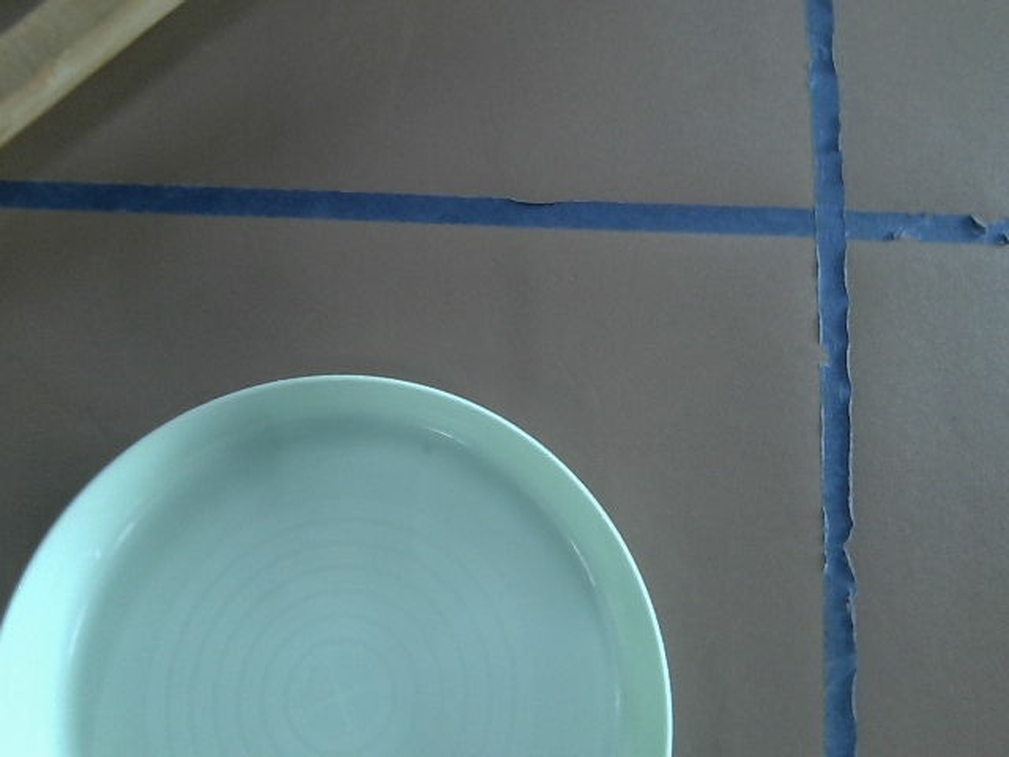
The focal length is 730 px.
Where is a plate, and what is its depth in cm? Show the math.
Location: (327, 566)
Edges: (29, 566), (634, 566)
Size in the image = 634 − 29 = 605 px
Real size ≈ 16.7 cm
Distance = focal length × real size ÷ size in the image = 730 × 16.7 ÷ 605 = 20.2 cm
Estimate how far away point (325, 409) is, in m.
0.214
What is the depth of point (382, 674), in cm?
21.0
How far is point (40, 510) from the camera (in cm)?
22.3
